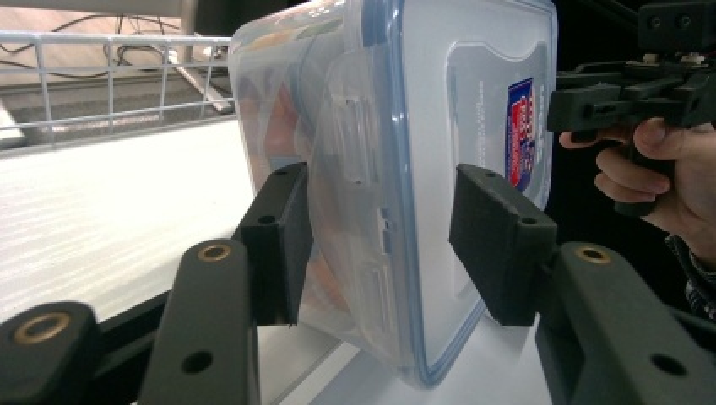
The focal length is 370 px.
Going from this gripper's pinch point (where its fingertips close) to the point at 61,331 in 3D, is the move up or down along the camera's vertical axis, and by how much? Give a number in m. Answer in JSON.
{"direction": "down", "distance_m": 0.018}

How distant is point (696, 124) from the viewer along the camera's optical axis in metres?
0.216

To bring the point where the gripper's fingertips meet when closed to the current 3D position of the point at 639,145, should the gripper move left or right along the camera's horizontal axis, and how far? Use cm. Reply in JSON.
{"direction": "right", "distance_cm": 16.7}

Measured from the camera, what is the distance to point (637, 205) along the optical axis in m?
0.273

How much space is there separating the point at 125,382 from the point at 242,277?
0.026 metres

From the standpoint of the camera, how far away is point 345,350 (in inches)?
14.03

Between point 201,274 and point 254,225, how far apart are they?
0.016 meters

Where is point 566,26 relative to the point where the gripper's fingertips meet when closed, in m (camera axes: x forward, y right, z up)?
(0.897, 0.568, 0.493)

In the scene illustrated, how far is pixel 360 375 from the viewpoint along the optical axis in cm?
36.2

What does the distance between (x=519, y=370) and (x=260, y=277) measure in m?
0.465

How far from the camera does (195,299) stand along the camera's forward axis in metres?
0.062

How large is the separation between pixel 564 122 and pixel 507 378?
1.111ft

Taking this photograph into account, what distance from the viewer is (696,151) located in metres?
0.220

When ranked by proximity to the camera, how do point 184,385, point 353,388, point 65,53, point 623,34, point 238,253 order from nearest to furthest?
point 184,385
point 238,253
point 353,388
point 623,34
point 65,53

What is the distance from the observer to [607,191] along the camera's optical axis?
284 mm

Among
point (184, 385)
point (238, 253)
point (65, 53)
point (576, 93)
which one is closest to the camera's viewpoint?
point (184, 385)

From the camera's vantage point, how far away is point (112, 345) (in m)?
0.066

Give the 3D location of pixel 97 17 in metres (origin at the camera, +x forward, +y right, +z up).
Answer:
(1.730, -1.243, 0.882)

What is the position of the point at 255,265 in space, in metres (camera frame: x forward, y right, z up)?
(0.083, -0.023, -0.014)

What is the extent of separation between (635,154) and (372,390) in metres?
0.301

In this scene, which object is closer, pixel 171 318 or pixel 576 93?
pixel 171 318

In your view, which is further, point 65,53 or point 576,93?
point 65,53

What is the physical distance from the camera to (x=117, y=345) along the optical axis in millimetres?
67

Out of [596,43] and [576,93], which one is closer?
[576,93]

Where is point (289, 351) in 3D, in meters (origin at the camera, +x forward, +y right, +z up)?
(0.334, -0.063, -0.136)

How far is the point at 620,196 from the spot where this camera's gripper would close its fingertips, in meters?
0.251
